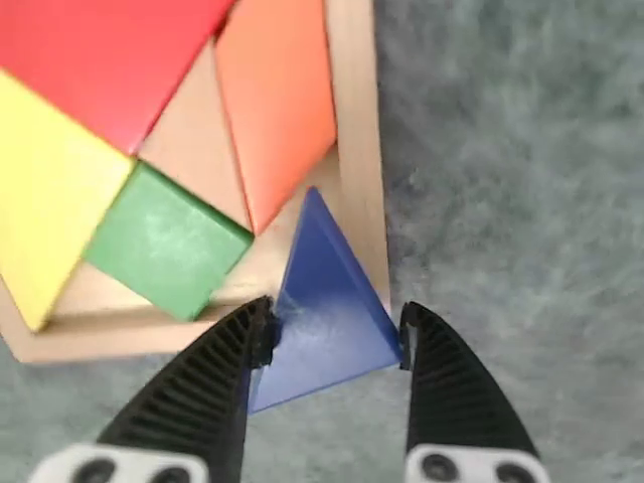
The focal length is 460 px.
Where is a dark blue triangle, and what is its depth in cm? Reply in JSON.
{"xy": [324, 313], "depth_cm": 11.9}
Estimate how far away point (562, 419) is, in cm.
17.2
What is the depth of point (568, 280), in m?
0.14
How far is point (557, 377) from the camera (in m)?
0.16
